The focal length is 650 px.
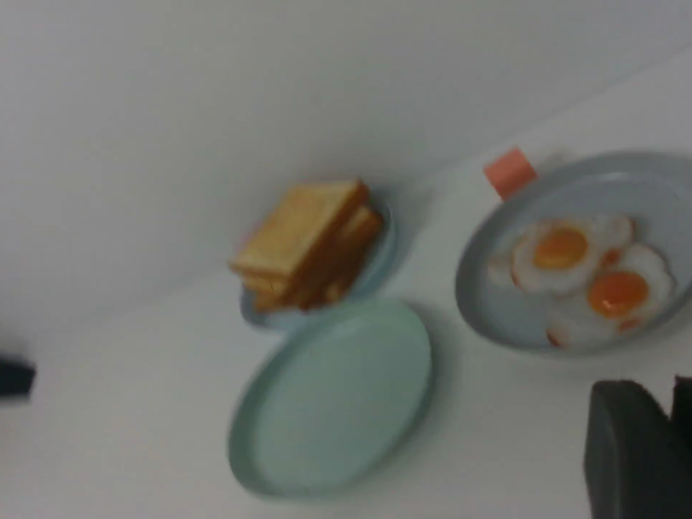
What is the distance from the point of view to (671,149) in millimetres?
477

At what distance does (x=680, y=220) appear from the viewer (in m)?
0.426

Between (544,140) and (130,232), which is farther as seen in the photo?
(130,232)

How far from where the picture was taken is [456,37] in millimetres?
571

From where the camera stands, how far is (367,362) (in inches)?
20.74

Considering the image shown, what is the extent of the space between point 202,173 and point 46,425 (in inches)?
14.66

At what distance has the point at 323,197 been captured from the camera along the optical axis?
0.622m

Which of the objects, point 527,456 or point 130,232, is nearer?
point 527,456

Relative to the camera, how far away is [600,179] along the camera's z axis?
49.7 cm

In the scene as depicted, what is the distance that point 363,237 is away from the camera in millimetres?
614

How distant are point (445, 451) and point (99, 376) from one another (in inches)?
20.84

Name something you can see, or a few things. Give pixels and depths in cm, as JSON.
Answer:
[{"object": "orange cube", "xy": [509, 171], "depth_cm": 52.8}, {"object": "grey plate", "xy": [681, 209], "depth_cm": 43.1}, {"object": "mint-green plate", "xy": [332, 396], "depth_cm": 52.3}]

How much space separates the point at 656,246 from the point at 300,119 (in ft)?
1.195

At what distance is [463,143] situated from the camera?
2.120 feet

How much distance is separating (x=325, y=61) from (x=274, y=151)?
0.120 meters

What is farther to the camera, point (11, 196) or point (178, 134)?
point (11, 196)

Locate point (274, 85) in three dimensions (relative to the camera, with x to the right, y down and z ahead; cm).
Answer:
(-6.7, -16.5, 62.9)

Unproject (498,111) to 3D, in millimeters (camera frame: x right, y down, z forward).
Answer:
(145, -141, 615)
